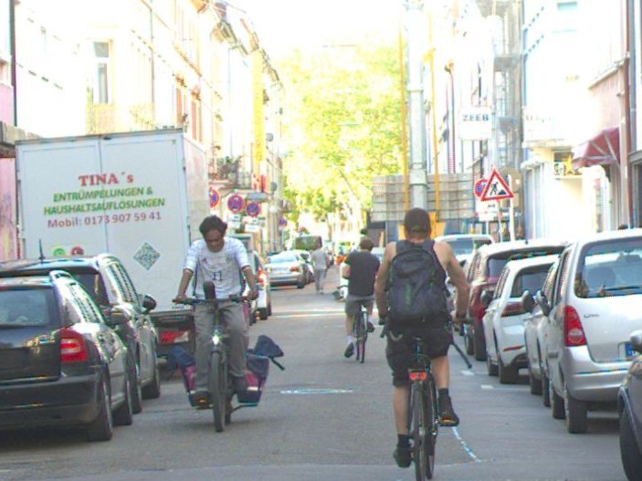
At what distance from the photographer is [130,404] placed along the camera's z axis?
2621cm

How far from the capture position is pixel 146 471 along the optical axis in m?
21.9

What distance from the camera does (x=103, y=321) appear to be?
1016 inches

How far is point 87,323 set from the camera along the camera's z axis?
25.9 m
